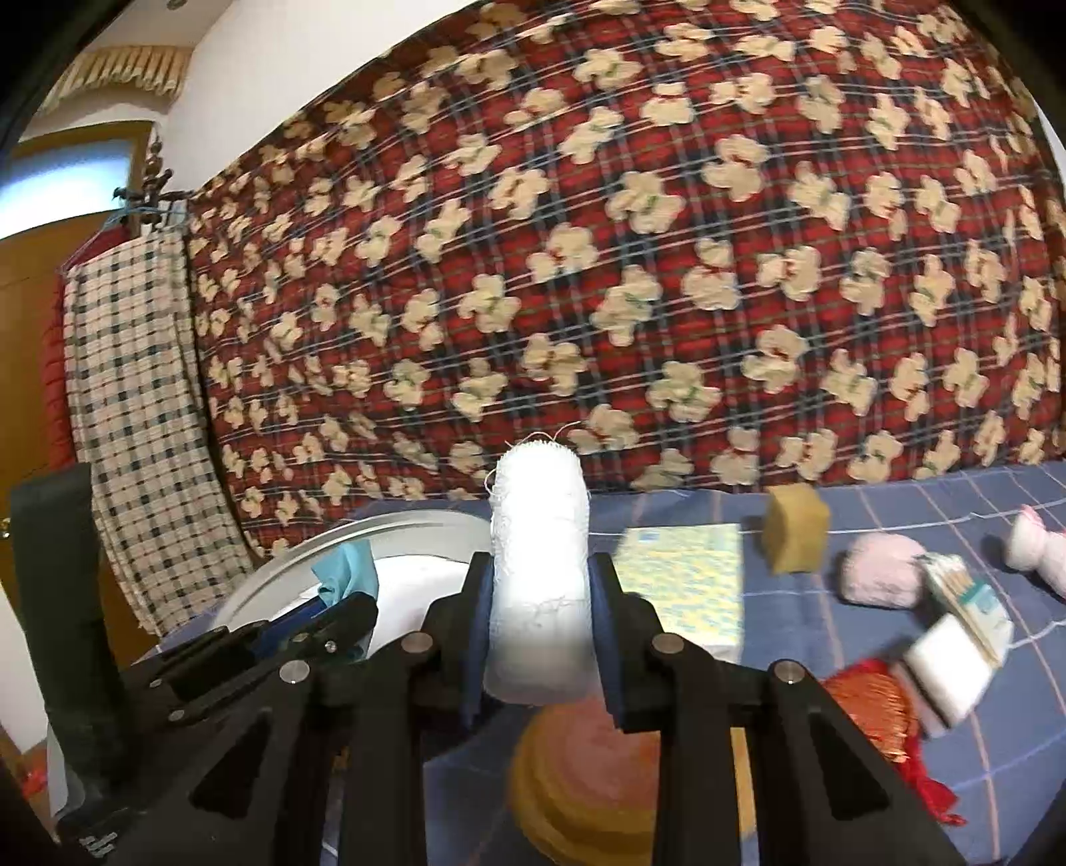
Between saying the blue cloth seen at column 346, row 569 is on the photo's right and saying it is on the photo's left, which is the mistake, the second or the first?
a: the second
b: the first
b
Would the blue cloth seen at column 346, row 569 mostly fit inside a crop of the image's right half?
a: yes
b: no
b
